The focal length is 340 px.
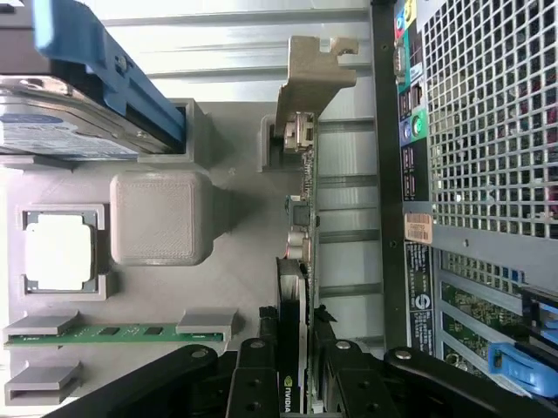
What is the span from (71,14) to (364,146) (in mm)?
199

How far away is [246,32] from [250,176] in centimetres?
10.4

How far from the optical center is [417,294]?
9.26 inches

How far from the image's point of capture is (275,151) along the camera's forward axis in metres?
0.211

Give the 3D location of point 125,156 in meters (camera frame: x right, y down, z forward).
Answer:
(-0.095, -0.035, 0.213)

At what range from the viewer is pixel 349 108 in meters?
0.248

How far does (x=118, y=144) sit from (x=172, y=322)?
13.2 centimetres

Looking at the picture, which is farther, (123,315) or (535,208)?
(123,315)

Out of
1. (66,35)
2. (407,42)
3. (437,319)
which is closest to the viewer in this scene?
(66,35)

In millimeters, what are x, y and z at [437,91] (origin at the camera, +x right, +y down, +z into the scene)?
(85, -65, 182)

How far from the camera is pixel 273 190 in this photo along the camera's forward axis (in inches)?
9.62

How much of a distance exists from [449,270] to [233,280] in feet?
0.475

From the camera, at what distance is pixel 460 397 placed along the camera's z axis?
0.083 meters

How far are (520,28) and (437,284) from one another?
16.1 cm

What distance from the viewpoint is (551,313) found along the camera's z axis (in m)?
0.112

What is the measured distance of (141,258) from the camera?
102mm

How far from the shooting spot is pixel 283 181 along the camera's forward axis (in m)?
0.244

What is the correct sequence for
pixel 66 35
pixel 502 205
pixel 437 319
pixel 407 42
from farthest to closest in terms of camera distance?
pixel 437 319, pixel 407 42, pixel 502 205, pixel 66 35

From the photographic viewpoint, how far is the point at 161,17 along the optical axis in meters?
0.244

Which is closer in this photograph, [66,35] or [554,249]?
[66,35]

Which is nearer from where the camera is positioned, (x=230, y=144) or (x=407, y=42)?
(x=407, y=42)

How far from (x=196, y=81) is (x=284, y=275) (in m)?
0.170

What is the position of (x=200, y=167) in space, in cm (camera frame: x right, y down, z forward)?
(-5.1, -3.0, 22.6)
